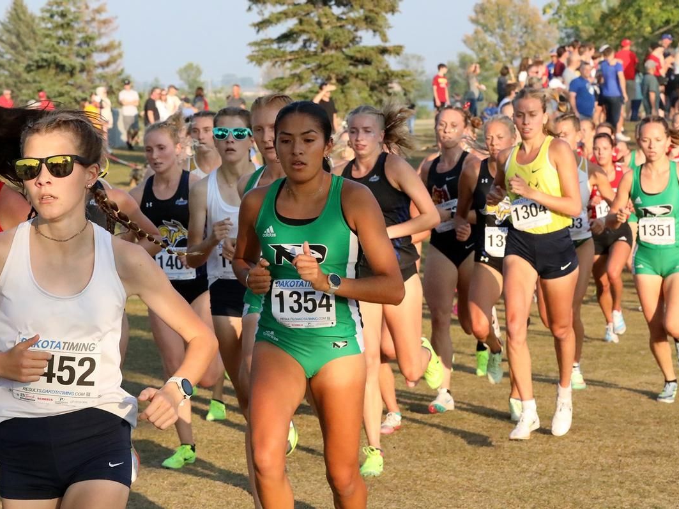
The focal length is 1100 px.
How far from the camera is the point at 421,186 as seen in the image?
23.3 feet

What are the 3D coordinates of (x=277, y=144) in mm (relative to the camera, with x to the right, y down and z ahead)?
(-279, -497, 4956)

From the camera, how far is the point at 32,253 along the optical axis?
362 centimetres

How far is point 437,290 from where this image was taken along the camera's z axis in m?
8.91

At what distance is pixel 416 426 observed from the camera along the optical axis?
320 inches

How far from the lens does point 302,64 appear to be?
43.9 meters

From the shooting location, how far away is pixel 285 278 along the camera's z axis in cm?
488

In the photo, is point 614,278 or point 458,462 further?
point 614,278

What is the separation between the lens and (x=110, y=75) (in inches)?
2824

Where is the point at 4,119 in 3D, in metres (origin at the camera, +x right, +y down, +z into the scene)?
(-1.43, -0.58, 4.69)

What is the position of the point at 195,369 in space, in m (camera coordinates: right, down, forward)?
(-0.47, 0.38, 3.64)

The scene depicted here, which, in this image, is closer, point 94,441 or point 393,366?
point 94,441

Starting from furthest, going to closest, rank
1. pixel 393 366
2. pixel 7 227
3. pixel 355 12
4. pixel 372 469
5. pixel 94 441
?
pixel 355 12, pixel 393 366, pixel 372 469, pixel 7 227, pixel 94 441

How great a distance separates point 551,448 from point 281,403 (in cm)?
317

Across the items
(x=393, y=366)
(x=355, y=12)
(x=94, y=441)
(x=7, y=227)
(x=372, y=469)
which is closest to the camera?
(x=94, y=441)

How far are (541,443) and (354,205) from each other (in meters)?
3.36

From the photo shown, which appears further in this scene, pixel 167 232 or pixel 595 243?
pixel 595 243

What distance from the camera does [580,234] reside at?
31.1 feet

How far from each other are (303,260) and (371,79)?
3937 cm

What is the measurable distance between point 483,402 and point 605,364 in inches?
76.9

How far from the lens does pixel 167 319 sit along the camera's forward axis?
3720mm

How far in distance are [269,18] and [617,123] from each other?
2292 cm

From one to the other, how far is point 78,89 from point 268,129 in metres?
53.5
